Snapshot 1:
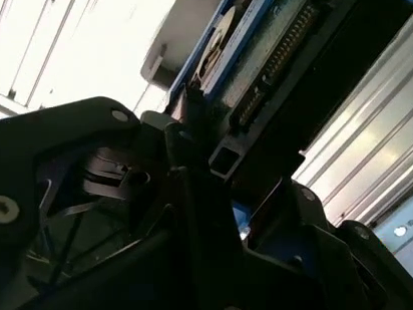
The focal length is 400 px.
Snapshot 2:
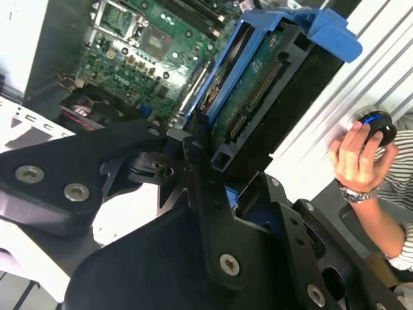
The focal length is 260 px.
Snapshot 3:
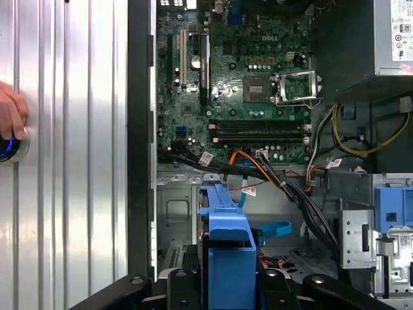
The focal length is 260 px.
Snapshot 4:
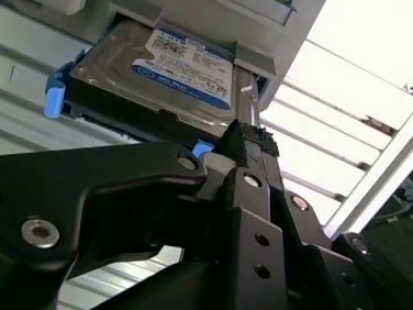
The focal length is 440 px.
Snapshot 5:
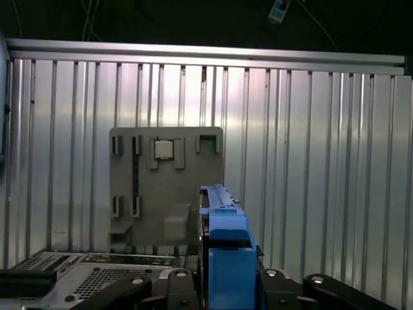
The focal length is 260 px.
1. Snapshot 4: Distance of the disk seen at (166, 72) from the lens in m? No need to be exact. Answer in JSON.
{"answer_m": 0.25}
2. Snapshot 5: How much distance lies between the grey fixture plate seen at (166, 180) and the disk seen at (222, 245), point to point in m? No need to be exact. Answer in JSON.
{"answer_m": 0.36}
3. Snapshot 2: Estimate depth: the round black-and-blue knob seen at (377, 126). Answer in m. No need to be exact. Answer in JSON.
{"answer_m": 0.44}
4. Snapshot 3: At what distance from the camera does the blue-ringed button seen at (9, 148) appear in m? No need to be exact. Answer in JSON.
{"answer_m": 0.39}
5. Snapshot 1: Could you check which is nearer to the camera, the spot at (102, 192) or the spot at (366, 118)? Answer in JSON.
{"answer": "spot at (102, 192)"}
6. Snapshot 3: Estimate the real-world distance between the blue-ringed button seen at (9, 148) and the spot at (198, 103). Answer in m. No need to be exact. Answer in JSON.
{"answer_m": 0.30}
